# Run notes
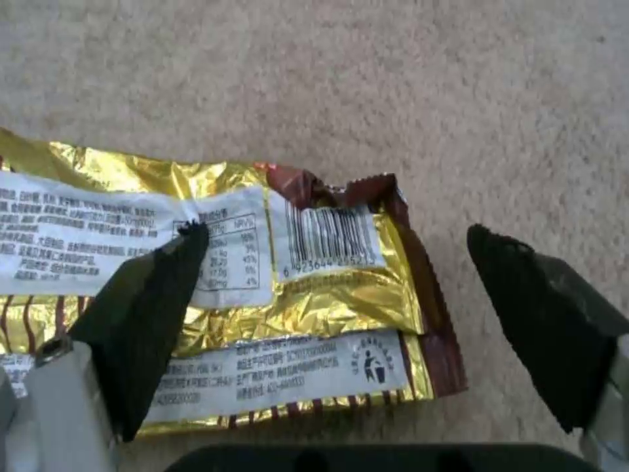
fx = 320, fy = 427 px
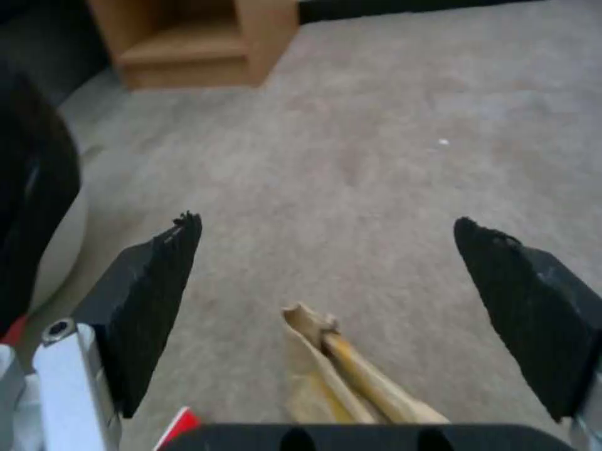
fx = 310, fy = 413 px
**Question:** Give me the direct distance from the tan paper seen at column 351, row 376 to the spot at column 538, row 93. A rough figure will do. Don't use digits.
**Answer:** Five hundred six millimetres

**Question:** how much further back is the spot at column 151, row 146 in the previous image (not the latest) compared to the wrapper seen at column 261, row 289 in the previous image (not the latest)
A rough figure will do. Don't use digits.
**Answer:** Twenty-nine millimetres

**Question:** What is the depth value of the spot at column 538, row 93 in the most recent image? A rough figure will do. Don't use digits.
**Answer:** Four hundred ninety-nine millimetres

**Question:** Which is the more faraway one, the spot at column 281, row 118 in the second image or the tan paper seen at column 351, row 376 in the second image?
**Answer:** The spot at column 281, row 118 in the second image

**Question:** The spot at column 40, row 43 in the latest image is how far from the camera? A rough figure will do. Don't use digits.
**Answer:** Seven hundred eighty-seven millimetres

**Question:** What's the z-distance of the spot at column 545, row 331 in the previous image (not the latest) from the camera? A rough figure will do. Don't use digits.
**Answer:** Eighty-seven millimetres

